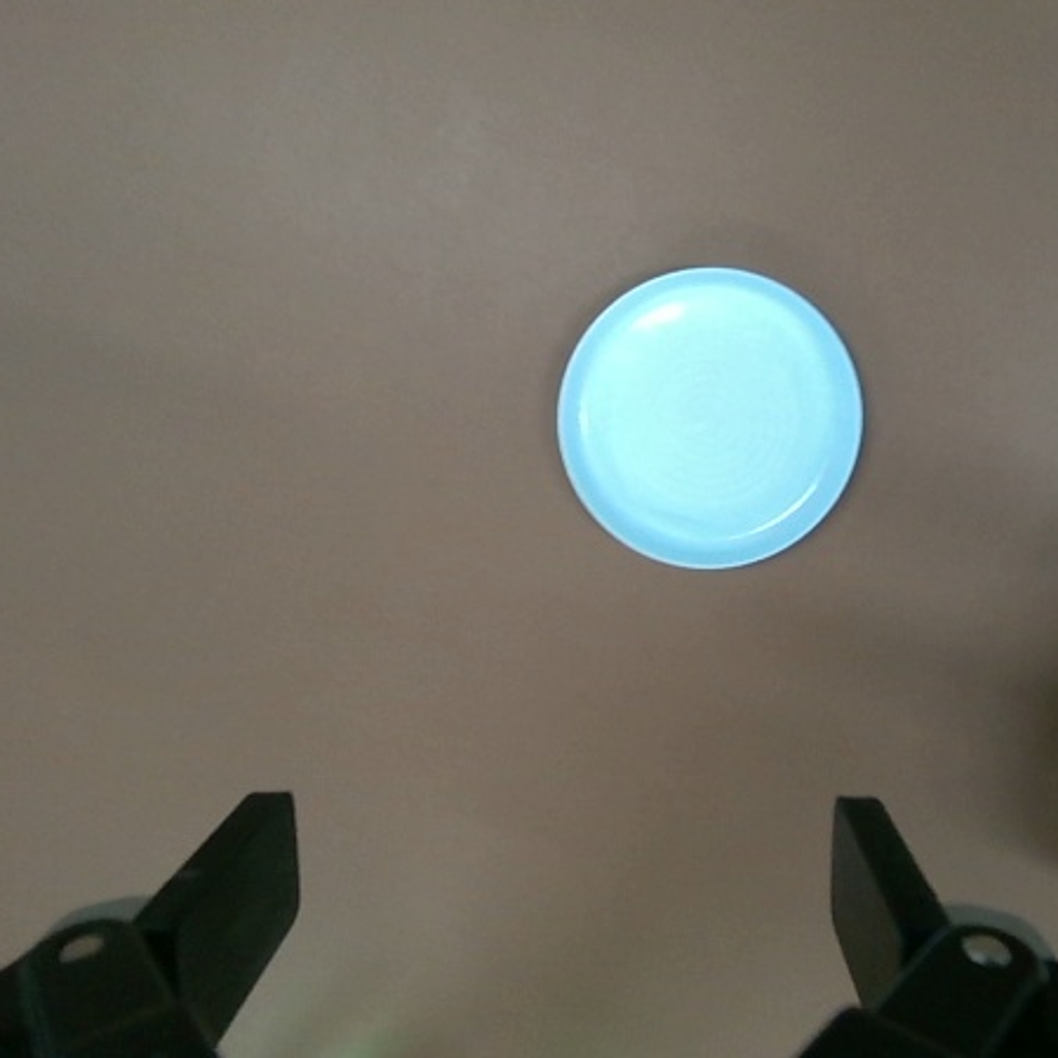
the light blue plate breadth (cm):
18.7
the light blue plate depth (cm):
57.4
